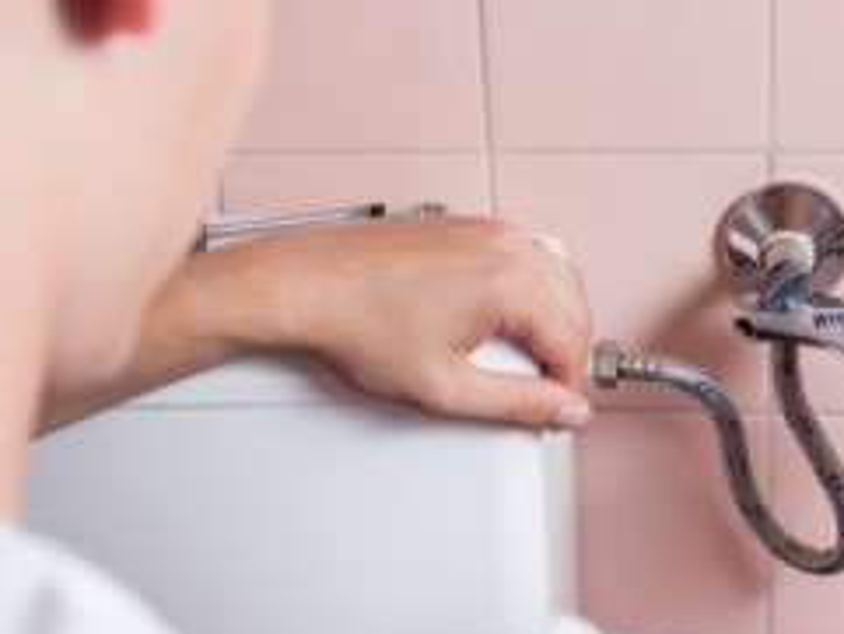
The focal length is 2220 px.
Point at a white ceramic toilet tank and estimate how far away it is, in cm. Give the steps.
Pixel: (316, 513)
Edge pixels: (29, 485), (569, 541)
Span in the image = √((569 - 29)² + (541 - 485)²) = 543 px
Physical span ≈ 25.1 cm
Depth = focal length · physical span / span in the image = 2220 · 25.1 / 543 = 102.6 cm
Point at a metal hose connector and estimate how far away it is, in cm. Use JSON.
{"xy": [744, 457], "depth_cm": 115.1}
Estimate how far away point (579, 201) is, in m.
1.14
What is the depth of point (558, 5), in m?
1.11
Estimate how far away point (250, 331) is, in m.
1.01
